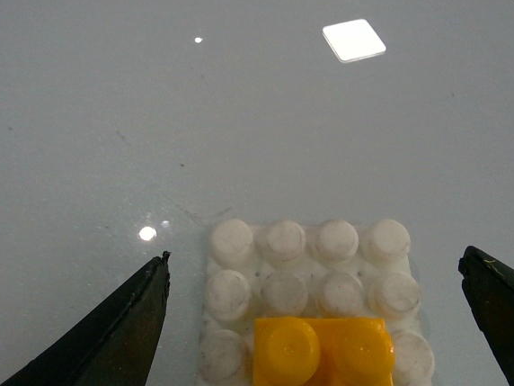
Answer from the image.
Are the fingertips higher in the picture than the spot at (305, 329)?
yes
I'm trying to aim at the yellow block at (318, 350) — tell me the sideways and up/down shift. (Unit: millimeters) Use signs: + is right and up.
(10, -68)
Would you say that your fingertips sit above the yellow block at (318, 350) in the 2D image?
yes
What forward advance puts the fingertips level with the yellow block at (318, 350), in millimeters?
15
